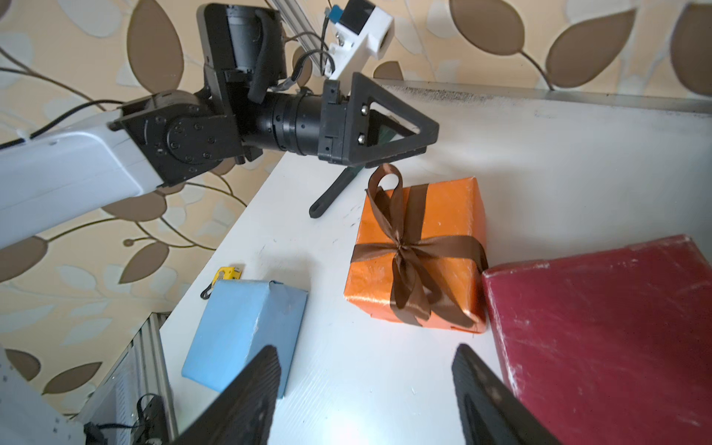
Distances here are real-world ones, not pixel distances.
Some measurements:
Q: Judging from the image, how far is the point at (x=583, y=148) from the point at (x=640, y=389)?
A: 0.236 meters
Q: How far does the point at (x=150, y=284) lie from the point of view of this shot?
A: 0.604 meters
Q: Which is closest to the camera between the point at (x=214, y=51) and the point at (x=640, y=389)?
A: the point at (x=640, y=389)
Q: Which one's nearer, the point at (x=583, y=148) or the point at (x=467, y=55)?
A: the point at (x=583, y=148)
Q: Say which is more distant from the camera: the point at (x=613, y=122) or the point at (x=616, y=251).
A: the point at (x=613, y=122)
Q: Tell me the distance between the point at (x=214, y=51) and the point at (x=613, y=122).
A: 0.417 meters
